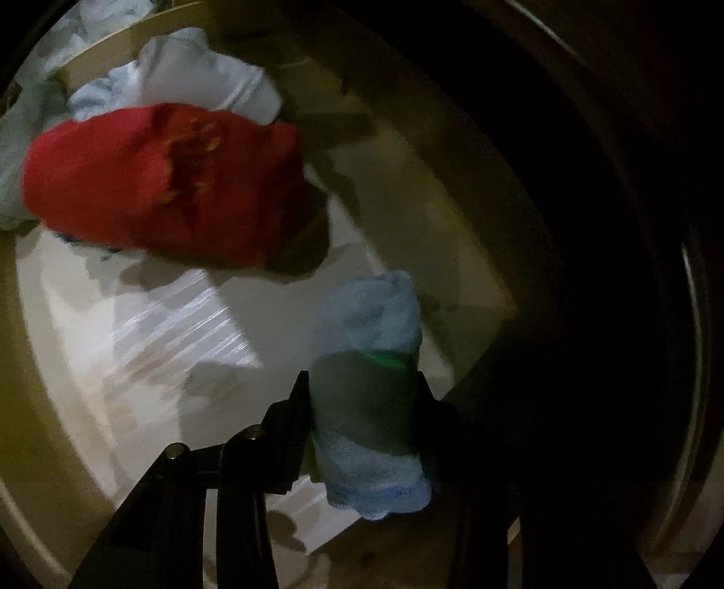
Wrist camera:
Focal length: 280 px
> is the pale blue underwear at pixel (x=366, y=362) thinner than 2 centimetres across
Return a boolean.
False
> Report the depth value at the pale blue underwear at pixel (x=366, y=362). Answer in cm. Answer in a sentence.
It's 9.5 centimetres away.
